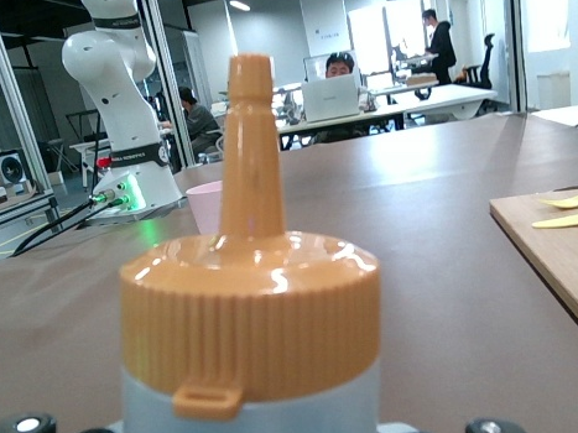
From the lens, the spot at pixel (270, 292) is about 0.079 metres away.
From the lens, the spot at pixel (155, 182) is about 1.086 metres away.
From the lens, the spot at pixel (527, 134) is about 1.153 metres away.
